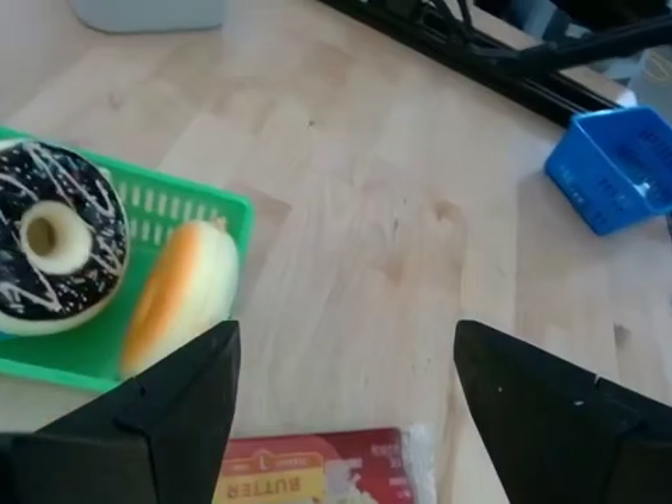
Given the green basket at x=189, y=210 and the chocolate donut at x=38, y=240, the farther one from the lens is the green basket.
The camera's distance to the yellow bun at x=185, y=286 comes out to 0.178 m.
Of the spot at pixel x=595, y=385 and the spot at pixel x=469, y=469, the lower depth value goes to the spot at pixel x=595, y=385.
